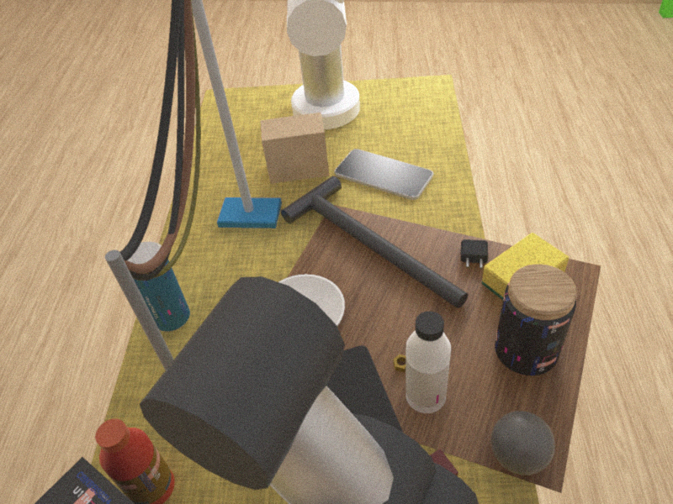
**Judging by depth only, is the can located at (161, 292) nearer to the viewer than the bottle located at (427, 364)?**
No

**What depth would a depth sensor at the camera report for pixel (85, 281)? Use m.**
Roughly 1.963 meters.

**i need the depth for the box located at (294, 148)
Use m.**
Somewhere near 0.992 meters.

